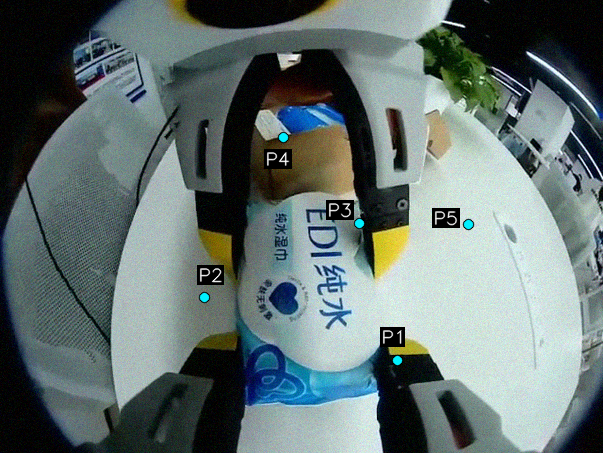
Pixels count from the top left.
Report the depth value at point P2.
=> Relative to the camera, point P2 sits at a depth of 15.3 centimetres.
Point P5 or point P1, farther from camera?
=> Between point P5 and point P1, the object deeper in the scene is point P5.
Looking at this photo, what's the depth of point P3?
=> The range from the camera to point P3 is 12.2 centimetres.
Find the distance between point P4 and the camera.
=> From the viewpoint of this photo, point P4 is 12.5 centimetres away.
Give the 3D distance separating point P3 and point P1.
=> The estimated distance from point P1 to point P3 is 8.3 centimetres.
